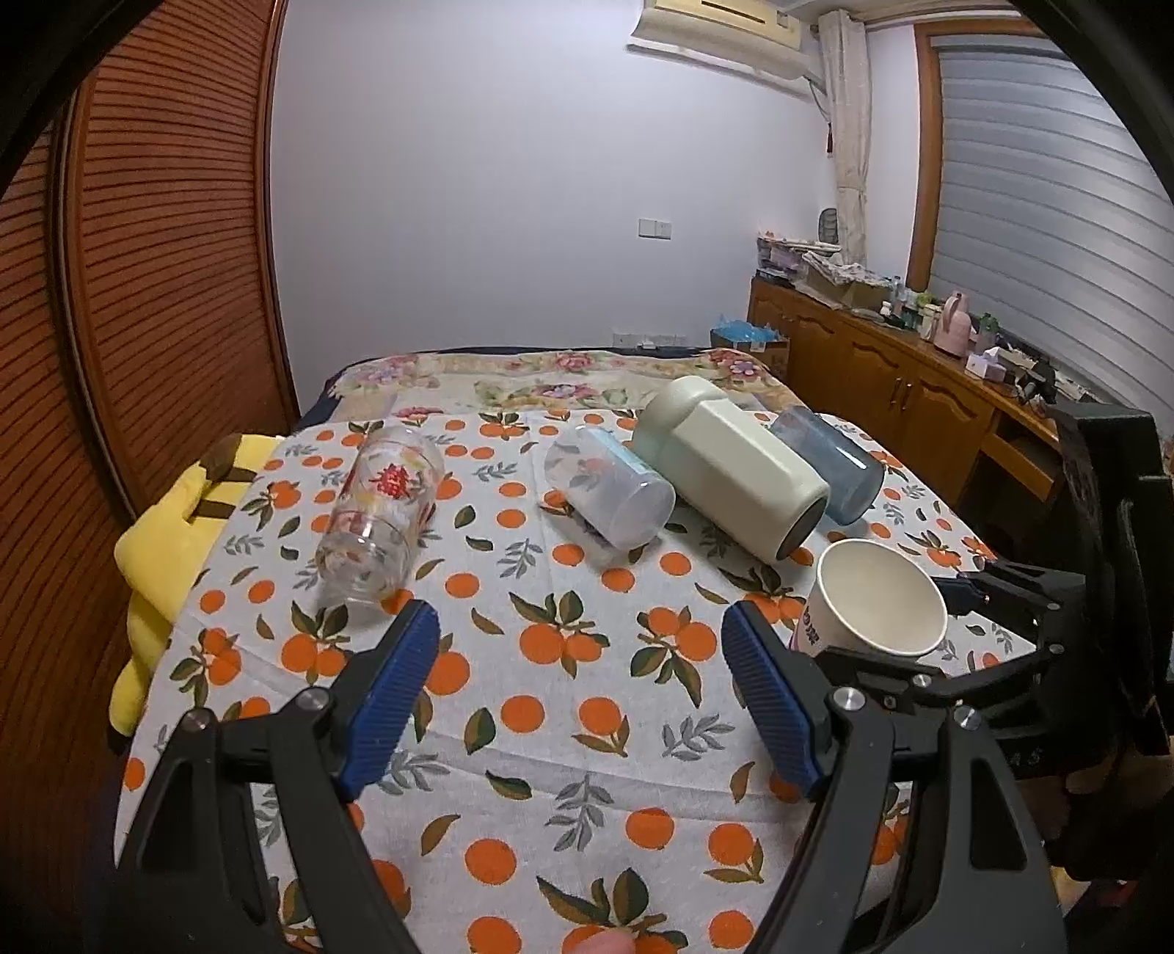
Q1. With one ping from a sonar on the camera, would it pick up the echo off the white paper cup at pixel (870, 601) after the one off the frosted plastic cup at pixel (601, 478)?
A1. no

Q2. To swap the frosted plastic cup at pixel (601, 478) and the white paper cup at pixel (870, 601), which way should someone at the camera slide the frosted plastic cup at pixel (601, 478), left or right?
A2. right

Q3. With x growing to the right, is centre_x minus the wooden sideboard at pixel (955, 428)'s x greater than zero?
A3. no

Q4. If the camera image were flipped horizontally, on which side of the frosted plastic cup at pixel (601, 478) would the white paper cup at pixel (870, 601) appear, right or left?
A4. left

